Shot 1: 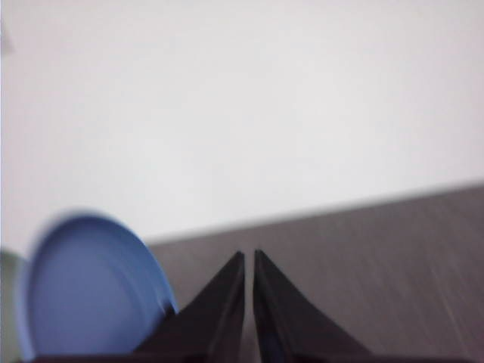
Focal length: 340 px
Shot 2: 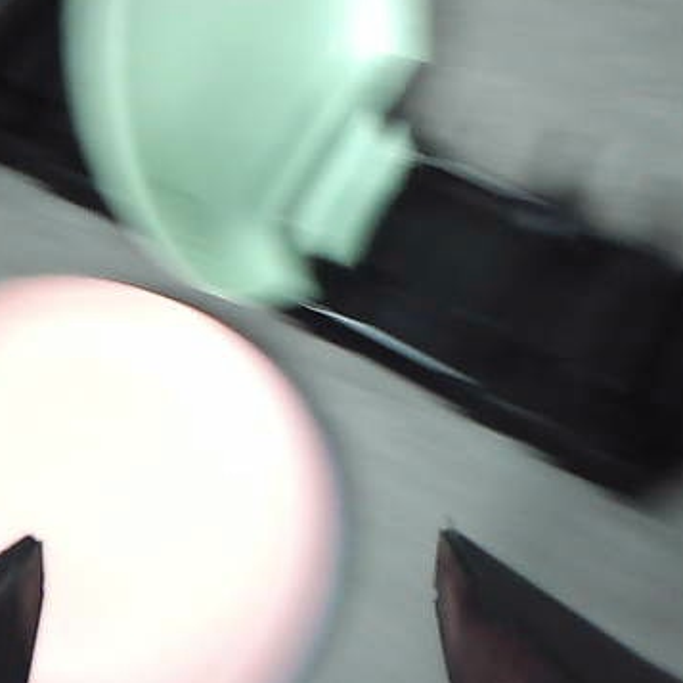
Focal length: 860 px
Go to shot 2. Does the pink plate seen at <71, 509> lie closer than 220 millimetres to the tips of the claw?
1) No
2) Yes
1
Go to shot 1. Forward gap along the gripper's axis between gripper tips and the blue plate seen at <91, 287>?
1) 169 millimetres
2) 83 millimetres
1
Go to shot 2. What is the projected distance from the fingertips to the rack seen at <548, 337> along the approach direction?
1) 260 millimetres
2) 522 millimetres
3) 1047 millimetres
1
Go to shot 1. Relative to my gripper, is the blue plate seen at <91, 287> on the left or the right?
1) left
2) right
1
